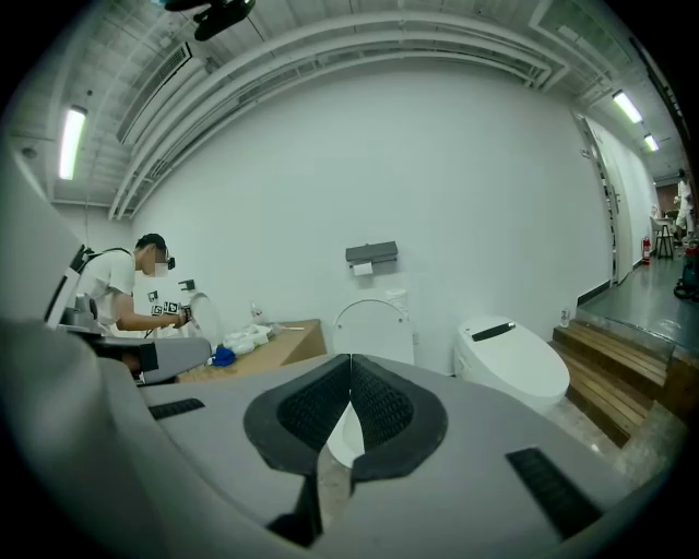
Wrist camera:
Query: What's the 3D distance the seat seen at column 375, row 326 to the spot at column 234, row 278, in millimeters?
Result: roughly 1157 millimeters
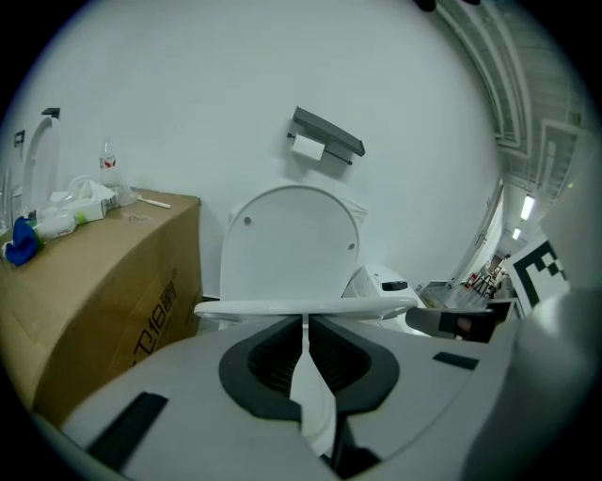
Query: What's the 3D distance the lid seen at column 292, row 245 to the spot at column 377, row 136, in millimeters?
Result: roughly 628 millimeters
